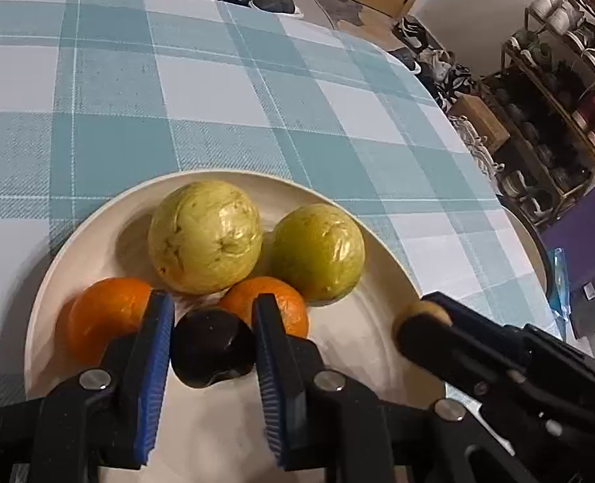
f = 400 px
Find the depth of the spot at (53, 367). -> 124 mm.
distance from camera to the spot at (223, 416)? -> 162 mm.
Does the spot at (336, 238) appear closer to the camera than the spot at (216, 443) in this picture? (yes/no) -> No.
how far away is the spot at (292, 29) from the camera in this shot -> 395 mm.
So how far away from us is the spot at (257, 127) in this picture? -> 276 mm.
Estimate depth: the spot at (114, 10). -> 277 mm.
